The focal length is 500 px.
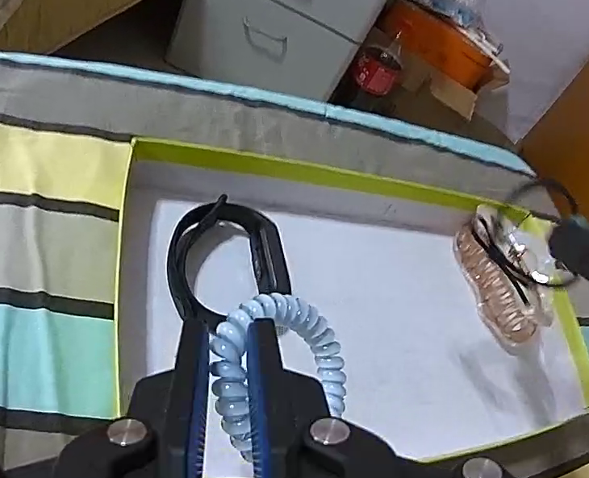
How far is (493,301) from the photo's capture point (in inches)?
11.33

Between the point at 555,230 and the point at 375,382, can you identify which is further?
the point at 375,382

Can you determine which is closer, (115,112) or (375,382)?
(375,382)

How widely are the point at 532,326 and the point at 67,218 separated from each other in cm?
26.3

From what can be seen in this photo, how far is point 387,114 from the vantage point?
1252 mm

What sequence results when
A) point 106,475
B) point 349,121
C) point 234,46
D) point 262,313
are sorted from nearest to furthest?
point 106,475
point 262,313
point 349,121
point 234,46

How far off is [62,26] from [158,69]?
0.43m

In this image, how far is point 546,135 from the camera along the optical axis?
4.215 ft

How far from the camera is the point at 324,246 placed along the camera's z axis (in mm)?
270

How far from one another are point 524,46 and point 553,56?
0.322ft

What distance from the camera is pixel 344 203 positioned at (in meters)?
0.28

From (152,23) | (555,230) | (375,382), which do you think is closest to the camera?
(555,230)

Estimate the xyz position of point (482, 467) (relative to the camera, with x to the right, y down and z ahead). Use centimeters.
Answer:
(3.1, 3.6, 6.9)

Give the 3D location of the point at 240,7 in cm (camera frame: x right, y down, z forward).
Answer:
(-10.3, -47.6, 94.1)

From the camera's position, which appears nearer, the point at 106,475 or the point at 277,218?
the point at 106,475

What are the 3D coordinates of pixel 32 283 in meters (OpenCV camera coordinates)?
(-0.109, 0.020, 0.188)

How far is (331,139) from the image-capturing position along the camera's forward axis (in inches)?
12.96

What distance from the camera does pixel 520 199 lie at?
403 mm

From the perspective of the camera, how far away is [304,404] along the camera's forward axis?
0.09 meters

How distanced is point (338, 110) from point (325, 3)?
0.65 m

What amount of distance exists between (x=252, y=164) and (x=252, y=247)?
42 mm

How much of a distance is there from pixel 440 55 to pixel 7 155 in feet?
3.67

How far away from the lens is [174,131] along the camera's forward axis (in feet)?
0.89
